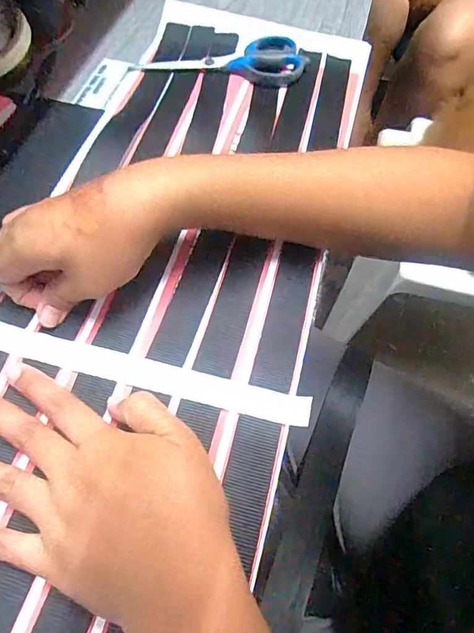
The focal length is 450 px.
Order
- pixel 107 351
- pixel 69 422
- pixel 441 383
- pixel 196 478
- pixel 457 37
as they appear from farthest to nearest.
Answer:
pixel 441 383
pixel 457 37
pixel 107 351
pixel 69 422
pixel 196 478

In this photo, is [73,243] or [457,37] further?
[457,37]

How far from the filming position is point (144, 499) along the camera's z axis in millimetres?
211

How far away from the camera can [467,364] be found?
3.343 feet

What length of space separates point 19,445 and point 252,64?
38.5 centimetres

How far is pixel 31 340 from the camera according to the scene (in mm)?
290

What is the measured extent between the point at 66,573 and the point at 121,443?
0.200 ft

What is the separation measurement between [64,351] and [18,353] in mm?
28

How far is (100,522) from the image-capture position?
0.688ft

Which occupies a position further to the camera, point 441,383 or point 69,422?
point 441,383

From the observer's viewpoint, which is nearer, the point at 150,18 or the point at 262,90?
the point at 262,90

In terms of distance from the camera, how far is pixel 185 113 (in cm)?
43.0

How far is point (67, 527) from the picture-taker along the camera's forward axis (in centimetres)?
21.6

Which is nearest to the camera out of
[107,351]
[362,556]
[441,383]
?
[107,351]

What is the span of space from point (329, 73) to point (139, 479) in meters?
0.424

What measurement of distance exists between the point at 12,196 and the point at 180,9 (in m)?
0.256

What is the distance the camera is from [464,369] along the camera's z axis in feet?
3.354

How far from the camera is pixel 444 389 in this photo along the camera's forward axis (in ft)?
3.377

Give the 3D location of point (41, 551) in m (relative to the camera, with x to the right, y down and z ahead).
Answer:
(-0.093, 0.112, 0.217)

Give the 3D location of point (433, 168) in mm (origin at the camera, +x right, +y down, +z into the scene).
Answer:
(126, -95, 291)

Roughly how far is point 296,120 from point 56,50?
24.1cm

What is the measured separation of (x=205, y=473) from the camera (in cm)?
22.5

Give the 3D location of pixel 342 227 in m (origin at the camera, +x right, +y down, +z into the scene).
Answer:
(0.069, -0.058, 0.296)
